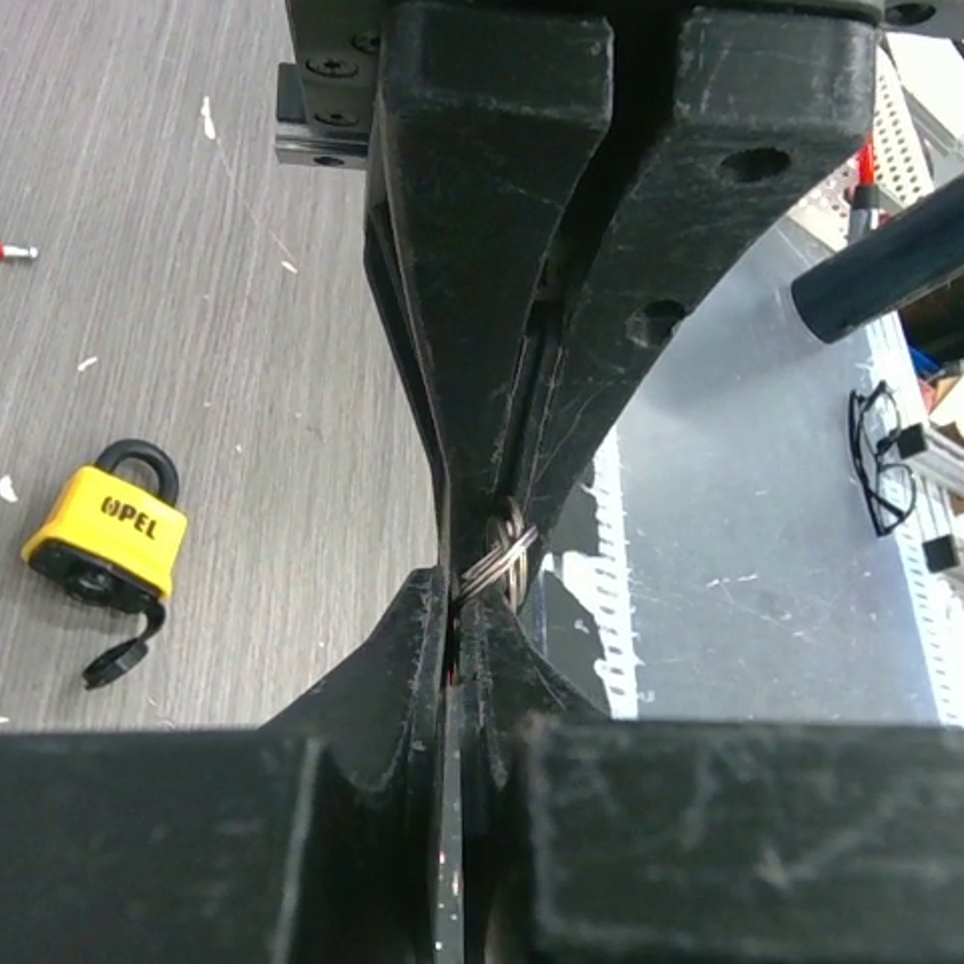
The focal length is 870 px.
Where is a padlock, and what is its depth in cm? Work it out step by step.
Position in the image: (105, 543)
Opposite edges: (79, 471), (156, 630)
Apparent size = sqrt((156 - 79)**2 + (630 - 471)**2) = 177 px
Real size ~ 6.4 cm
Depth = focal length * real size / apparent size = 870 * 6.4 / 177 = 31.5 cm
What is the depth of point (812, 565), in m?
0.629
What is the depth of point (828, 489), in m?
0.690
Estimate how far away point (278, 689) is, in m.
0.351
